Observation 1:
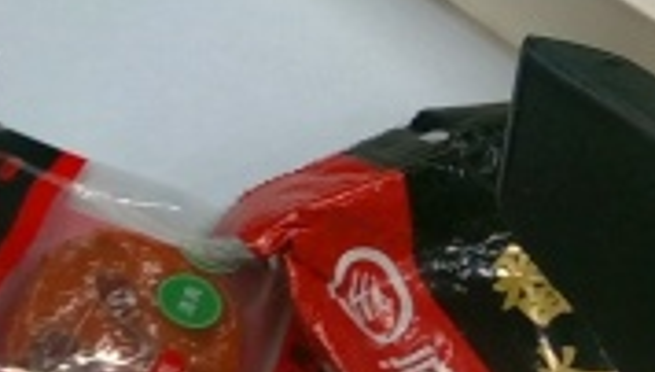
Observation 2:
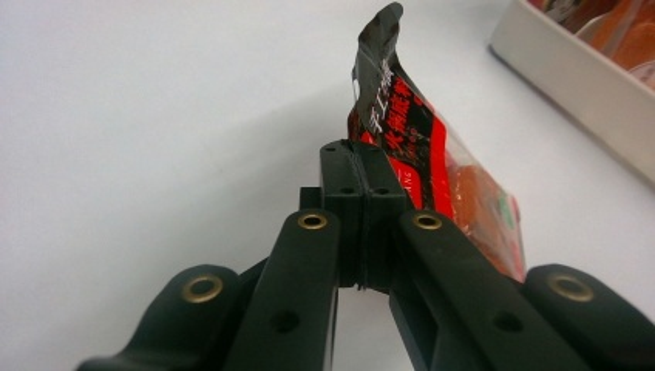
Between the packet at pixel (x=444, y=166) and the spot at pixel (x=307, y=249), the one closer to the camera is the spot at pixel (x=307, y=249).
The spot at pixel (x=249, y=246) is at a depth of 15.7cm.
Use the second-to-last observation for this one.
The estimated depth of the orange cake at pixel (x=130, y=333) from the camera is 19.9cm.
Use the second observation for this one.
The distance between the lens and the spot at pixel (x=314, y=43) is 25.6cm.
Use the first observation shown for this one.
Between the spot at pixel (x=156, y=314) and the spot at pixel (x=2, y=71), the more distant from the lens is the spot at pixel (x=2, y=71).
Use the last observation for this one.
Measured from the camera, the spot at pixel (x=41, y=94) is 17.6cm away.
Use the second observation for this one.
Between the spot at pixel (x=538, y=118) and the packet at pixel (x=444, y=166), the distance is 19.1cm.
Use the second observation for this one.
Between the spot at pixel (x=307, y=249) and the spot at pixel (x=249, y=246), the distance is 9.4cm.
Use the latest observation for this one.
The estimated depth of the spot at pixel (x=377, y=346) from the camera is 14.6cm.
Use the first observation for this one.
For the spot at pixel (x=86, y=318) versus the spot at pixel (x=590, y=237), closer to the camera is the spot at pixel (x=590, y=237).
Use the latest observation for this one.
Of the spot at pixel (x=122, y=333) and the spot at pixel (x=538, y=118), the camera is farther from the spot at pixel (x=538, y=118).
